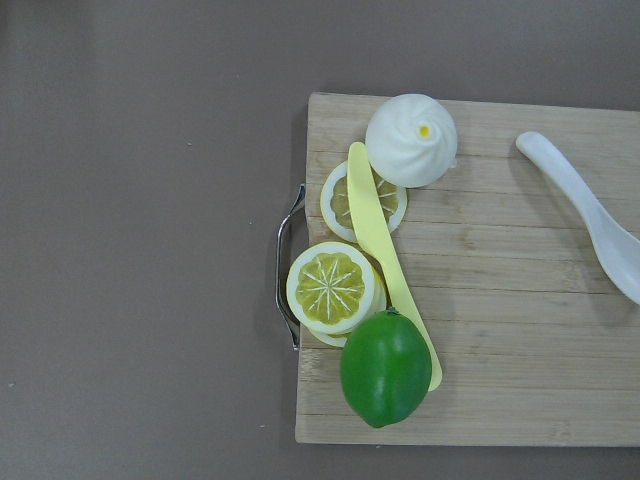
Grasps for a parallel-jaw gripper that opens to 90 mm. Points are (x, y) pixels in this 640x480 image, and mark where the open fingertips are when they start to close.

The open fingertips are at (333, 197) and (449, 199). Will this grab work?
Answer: No

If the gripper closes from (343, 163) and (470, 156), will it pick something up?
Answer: Yes

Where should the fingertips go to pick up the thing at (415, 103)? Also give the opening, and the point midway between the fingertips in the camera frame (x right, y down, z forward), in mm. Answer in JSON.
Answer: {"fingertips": [[366, 99], [445, 191]], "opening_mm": 81, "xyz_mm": [57, -64, 309]}

